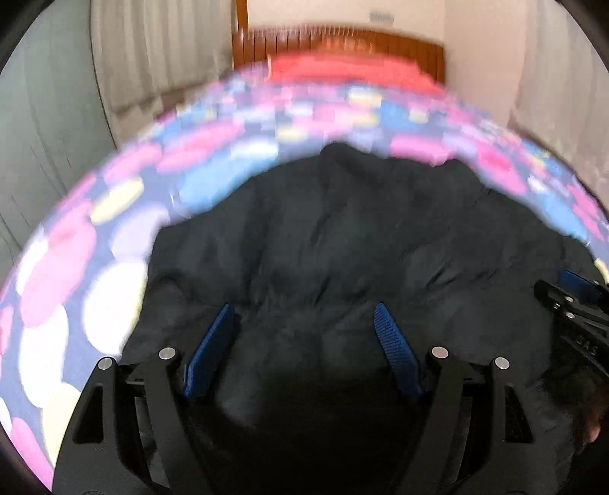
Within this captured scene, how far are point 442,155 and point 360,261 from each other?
309 mm

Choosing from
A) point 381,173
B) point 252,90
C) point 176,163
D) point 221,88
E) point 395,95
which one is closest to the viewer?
point 381,173

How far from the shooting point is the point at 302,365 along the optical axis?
0.324ft

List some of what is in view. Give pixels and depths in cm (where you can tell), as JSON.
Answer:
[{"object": "black padded jacket", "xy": [342, 236]}, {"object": "brown wooden headboard", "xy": [342, 42]}, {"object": "patterned bedspread", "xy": [126, 244], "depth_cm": 18.9}]

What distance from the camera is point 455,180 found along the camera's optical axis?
0.220 meters

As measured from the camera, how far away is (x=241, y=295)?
125mm

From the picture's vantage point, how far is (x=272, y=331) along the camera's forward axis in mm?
113

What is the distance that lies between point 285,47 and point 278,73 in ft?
1.185

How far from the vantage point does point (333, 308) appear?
122 mm

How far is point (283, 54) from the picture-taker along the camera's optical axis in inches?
44.58

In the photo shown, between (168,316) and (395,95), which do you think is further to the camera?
(395,95)

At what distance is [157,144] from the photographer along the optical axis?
410 mm

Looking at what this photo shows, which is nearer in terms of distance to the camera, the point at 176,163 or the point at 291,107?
the point at 176,163

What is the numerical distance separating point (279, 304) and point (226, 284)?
0.106 ft

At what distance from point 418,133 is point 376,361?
43.7 centimetres

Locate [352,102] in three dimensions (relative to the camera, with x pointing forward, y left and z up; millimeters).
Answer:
(551, -132, 400)

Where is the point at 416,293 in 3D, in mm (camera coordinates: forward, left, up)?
(128, -67, -28)

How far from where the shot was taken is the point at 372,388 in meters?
0.087
